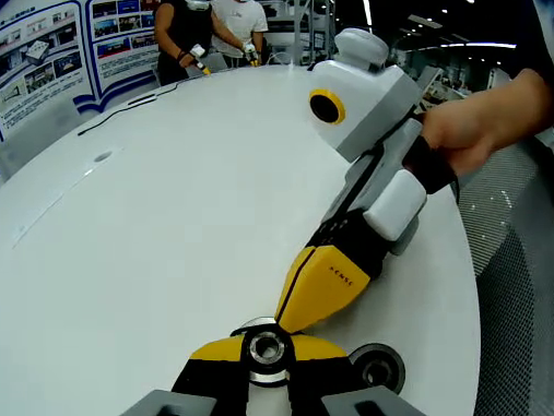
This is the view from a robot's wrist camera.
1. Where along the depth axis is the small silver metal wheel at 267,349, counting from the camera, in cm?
It's 12.3 centimetres away.
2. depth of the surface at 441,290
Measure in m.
0.155 metres from the camera.
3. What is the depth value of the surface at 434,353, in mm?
115 millimetres or so.
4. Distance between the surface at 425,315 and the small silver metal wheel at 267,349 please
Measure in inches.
Straight line: 4.9 inches.
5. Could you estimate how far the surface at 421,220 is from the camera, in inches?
Looks like 8.8 inches.
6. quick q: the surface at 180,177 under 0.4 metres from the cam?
yes
